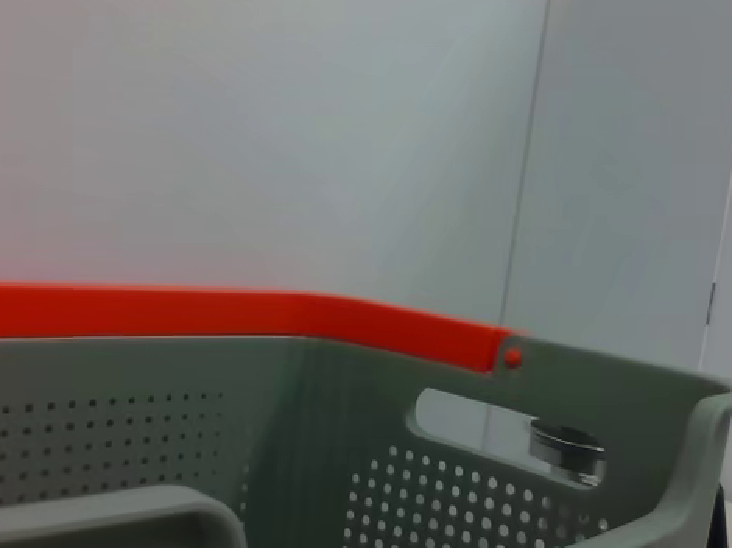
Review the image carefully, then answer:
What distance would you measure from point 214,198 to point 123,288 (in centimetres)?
7.8

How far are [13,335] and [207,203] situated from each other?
12.7 cm

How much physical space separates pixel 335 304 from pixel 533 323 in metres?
0.247

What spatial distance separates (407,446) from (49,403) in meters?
0.180

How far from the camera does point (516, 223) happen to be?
681mm

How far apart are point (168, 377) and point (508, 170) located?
1.012 ft

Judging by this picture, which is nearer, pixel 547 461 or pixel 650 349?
pixel 547 461

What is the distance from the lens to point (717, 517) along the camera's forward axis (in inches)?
23.07

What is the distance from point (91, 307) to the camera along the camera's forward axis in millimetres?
428

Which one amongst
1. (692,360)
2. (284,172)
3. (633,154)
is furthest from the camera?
(692,360)

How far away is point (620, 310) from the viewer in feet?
2.679

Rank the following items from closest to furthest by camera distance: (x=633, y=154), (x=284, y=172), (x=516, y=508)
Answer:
(x=516, y=508), (x=284, y=172), (x=633, y=154)

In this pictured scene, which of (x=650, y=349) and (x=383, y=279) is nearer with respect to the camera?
(x=383, y=279)

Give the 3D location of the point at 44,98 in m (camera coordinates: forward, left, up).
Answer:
(0.421, 0.141, 0.077)

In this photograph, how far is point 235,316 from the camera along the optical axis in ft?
1.596

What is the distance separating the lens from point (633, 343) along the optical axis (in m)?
0.845

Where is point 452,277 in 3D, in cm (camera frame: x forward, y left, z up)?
(64.0, -5.8, -0.3)

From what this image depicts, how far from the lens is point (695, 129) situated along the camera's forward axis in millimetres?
865

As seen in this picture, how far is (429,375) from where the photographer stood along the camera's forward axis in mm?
485

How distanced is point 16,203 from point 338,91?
0.198 meters

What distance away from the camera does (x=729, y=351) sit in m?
0.953

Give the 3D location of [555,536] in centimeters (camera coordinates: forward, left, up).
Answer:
(43.7, -8.7, -12.1)

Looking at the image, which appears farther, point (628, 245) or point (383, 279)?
point (628, 245)
